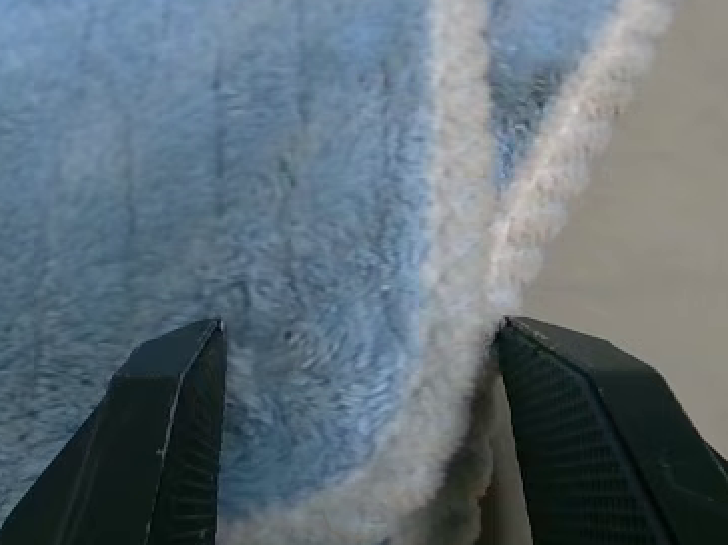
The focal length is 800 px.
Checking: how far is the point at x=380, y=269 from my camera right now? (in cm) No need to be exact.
10 centimetres
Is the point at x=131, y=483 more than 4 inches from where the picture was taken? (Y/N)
N
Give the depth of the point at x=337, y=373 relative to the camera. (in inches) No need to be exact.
4 inches
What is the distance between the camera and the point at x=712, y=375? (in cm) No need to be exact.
10 centimetres
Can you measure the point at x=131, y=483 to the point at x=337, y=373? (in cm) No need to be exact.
3 centimetres
